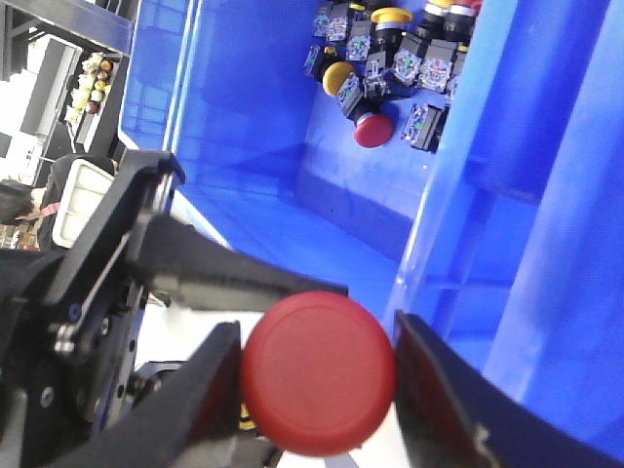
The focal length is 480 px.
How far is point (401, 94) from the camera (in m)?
0.418
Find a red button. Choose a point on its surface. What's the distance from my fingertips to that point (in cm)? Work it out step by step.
Where the fingertips would meet: at (318, 353), depth ≈ 11.7 cm
Red button: at (319, 379), depth ≈ 10.2 cm
Ahead = object depth - fingertip depth = 10.2 - 11.7 = -1.5 cm
Right of the fingertips ≈ 0.0 cm
Down from the fingertips ≈ 0.1 cm
Distance = √(ahead² + right² + down²) = √((-1.5)² + 0.0² + 0.1²) = 1.5 cm
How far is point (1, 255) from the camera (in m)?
0.158
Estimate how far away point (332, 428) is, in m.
0.098
